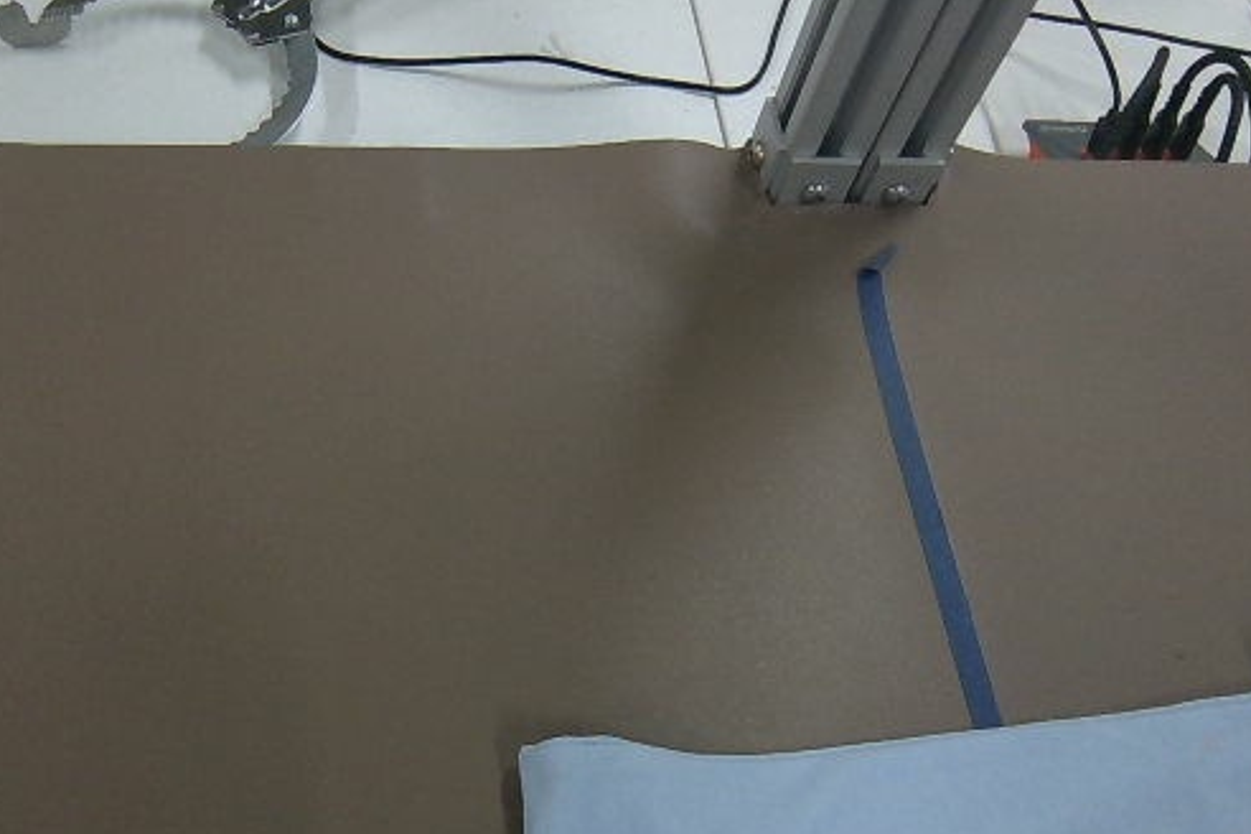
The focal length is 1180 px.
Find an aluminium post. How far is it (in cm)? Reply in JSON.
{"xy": [883, 75], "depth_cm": 39.4}
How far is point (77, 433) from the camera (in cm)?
36.6
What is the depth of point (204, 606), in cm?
34.8
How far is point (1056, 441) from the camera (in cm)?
41.7
